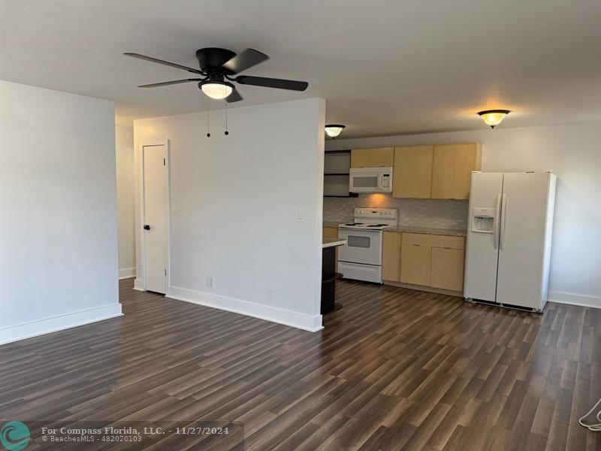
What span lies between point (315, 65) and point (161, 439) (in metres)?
2.77

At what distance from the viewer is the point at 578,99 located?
3.99m

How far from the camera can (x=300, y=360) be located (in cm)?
355

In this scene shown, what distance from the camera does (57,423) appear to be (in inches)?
99.3

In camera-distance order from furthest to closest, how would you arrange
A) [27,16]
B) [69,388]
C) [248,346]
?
[248,346] → [69,388] → [27,16]

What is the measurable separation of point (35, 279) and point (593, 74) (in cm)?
538

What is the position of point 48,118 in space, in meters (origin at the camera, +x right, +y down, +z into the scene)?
(-2.59, -1.10, 4.05)

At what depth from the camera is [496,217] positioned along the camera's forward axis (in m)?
5.36

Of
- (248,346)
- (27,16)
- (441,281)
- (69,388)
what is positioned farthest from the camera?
(441,281)

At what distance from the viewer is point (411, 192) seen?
21.3ft

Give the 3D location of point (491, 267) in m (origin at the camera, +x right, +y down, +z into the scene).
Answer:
(2.63, 0.58, 5.43)

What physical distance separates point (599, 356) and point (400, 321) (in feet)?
6.30

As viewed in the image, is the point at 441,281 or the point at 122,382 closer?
the point at 122,382

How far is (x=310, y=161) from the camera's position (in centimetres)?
428

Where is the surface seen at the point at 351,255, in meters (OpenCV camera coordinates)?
(0.89, 0.51, 6.78)

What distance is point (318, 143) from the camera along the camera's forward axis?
167 inches

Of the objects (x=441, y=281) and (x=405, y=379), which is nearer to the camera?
(x=405, y=379)

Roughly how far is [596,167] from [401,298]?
3205mm

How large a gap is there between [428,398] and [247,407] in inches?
52.6

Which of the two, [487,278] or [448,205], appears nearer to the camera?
[487,278]

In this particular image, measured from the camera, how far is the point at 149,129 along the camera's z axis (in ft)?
18.9

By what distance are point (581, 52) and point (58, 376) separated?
452 centimetres

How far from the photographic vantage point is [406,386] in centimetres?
311
